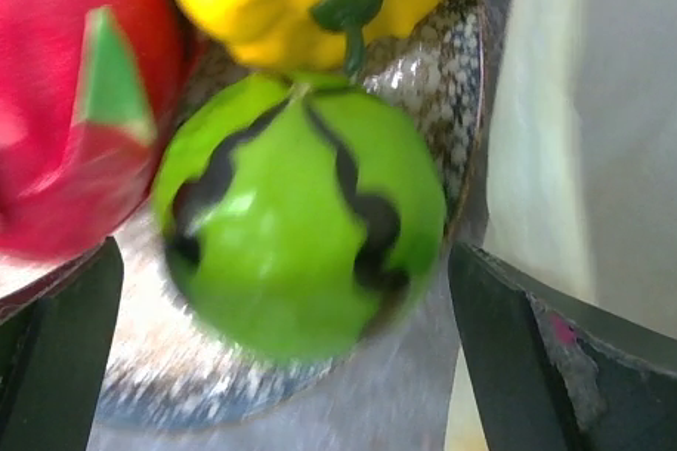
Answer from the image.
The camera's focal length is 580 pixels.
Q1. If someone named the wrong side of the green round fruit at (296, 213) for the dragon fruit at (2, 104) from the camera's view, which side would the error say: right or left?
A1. Right

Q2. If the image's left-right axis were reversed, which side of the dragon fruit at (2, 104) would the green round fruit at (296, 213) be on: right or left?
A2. Left

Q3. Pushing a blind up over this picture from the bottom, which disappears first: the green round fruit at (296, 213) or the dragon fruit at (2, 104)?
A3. The green round fruit

